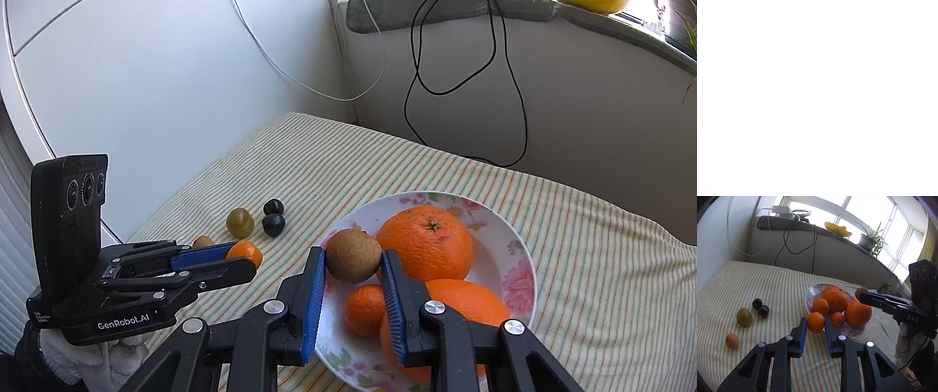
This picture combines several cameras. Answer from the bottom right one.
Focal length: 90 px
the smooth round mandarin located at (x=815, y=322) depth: 108mm
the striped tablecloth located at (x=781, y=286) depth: 243mm
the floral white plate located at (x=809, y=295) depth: 218mm
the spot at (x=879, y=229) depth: 431mm
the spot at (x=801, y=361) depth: 126mm
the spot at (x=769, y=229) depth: 330mm
